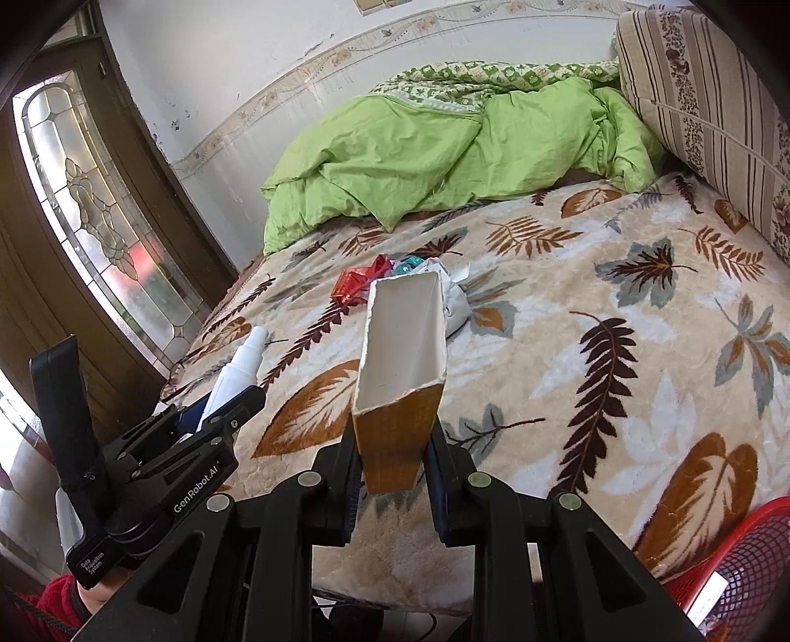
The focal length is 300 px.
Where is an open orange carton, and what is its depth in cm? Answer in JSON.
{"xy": [403, 385], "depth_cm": 7.9}
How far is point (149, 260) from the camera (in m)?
0.836
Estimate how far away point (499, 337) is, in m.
0.305
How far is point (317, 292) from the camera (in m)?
0.531
